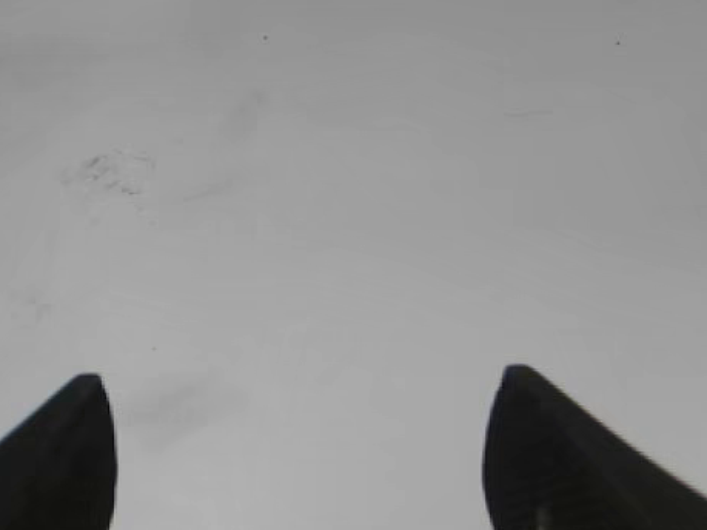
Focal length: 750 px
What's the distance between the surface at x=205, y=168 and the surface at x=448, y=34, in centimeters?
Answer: 19.4 cm
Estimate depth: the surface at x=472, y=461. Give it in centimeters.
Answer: 34.2 cm
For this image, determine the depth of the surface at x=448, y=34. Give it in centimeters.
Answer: 52.8 cm
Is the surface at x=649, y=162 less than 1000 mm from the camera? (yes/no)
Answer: Yes
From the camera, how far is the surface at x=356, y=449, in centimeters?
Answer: 34.9 cm
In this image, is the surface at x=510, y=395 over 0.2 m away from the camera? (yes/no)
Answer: No
